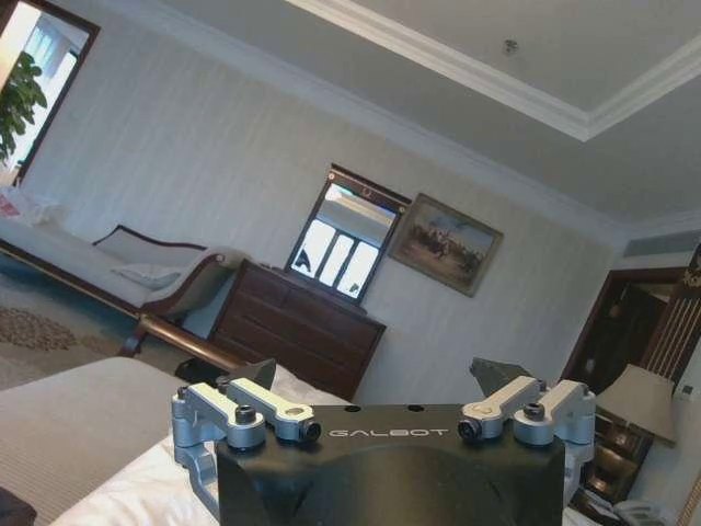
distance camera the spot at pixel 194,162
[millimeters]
Around 3626 mm

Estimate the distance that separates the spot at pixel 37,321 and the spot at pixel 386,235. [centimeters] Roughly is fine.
Around 249 cm

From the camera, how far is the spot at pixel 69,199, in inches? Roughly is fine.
Around 142 in

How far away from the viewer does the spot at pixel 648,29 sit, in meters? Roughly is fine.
Around 1.88 m

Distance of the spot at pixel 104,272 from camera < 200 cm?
No

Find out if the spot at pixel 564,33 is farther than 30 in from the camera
Yes

